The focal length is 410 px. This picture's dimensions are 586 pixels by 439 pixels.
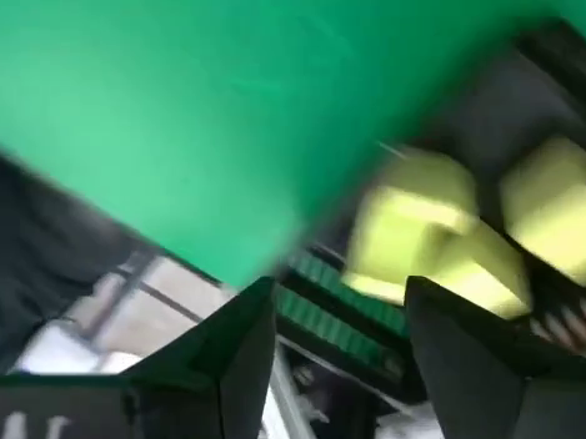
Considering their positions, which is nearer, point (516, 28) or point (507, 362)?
point (507, 362)

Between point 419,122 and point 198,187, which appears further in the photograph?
point 198,187

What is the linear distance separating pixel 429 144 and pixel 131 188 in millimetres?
190

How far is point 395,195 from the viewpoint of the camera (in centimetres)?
13.8

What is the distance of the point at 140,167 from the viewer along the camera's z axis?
248 mm

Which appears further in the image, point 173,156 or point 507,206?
point 173,156

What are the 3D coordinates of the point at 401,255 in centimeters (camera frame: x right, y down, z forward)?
(4.4, 1.4, 16.1)

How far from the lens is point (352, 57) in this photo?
0.518 feet

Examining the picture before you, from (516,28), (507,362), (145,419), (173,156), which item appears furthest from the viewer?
(173,156)

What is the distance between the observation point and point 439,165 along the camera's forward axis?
155 millimetres

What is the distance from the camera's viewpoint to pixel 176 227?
0.278m

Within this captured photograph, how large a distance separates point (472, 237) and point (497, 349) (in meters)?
0.104

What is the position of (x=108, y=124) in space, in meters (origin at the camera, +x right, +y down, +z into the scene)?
(-0.105, -0.054, 0.231)

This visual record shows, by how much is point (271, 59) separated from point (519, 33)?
93 millimetres

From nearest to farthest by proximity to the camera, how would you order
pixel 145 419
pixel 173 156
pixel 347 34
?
1. pixel 145 419
2. pixel 347 34
3. pixel 173 156

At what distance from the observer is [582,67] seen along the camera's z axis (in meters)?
0.124

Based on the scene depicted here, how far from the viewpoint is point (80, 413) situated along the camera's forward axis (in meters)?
0.035

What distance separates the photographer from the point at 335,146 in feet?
0.619

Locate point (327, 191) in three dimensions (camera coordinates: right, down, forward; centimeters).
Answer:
(1.8, -1.5, 20.9)

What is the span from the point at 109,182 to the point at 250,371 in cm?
23.1

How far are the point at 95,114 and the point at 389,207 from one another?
17.7 cm

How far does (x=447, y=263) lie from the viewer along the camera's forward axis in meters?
0.161

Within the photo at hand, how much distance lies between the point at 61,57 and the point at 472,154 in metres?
0.205
